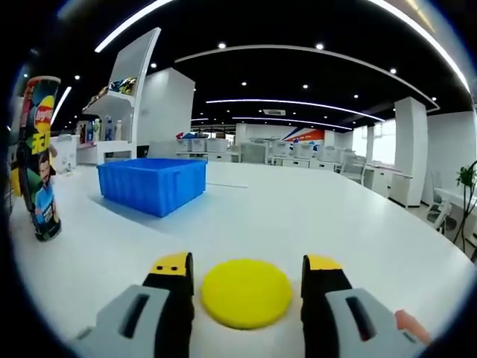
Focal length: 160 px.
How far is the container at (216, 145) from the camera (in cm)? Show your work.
Actual span ~ 37.5 cm
Edge pixels: (206, 145), (227, 145)
Apparent span = 227 - 206 = 21 px
Distance from the camera = focal length * actual span / apparent span = 160 * 37.5 / 21 = 285.7 cm
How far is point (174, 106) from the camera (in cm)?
279.8
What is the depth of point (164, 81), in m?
2.40
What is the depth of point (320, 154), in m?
2.25
